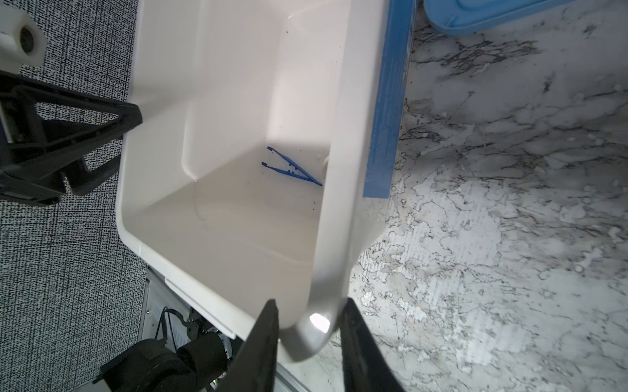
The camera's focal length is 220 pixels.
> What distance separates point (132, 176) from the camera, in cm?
20.1
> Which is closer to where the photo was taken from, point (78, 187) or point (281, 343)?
point (281, 343)
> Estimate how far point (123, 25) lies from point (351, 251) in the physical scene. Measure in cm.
60.5
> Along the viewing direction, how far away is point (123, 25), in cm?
43.1
